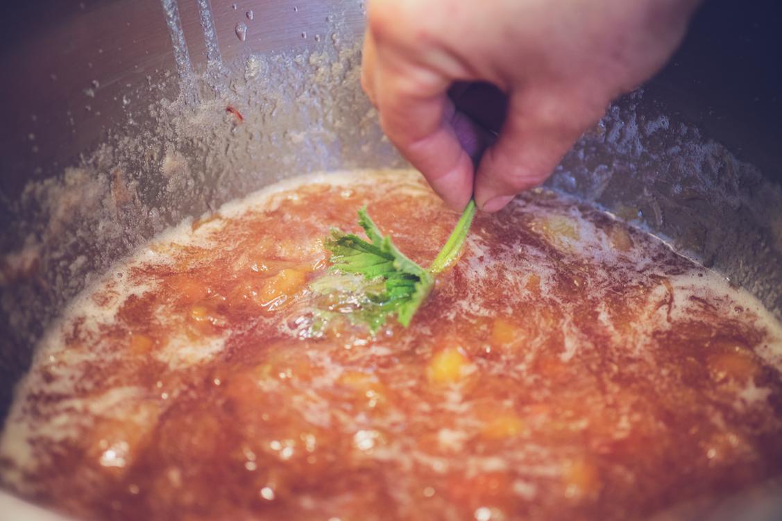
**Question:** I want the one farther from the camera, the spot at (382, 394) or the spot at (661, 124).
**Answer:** the spot at (661, 124)

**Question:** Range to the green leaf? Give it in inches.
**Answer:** 14.0 inches

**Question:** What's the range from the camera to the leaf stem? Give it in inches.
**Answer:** 14.8 inches

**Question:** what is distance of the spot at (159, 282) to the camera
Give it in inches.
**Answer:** 15.1 inches

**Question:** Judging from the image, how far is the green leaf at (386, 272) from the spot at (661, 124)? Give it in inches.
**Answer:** 6.1 inches

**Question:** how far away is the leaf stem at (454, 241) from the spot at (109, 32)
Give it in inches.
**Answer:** 6.7 inches

